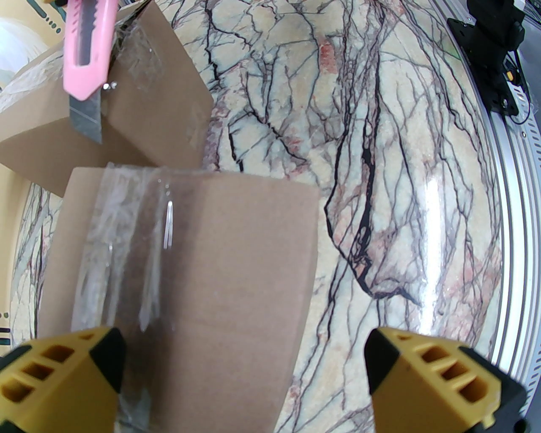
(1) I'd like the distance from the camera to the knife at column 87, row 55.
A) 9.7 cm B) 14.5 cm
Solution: A)
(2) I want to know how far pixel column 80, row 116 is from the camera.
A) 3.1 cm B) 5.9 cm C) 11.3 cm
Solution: C)
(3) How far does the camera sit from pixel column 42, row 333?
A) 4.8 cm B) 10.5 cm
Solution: B)
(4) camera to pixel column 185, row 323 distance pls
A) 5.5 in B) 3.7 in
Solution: B)
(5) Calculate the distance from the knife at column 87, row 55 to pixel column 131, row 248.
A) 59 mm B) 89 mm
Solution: B)
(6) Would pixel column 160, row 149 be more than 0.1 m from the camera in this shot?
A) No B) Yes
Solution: B)
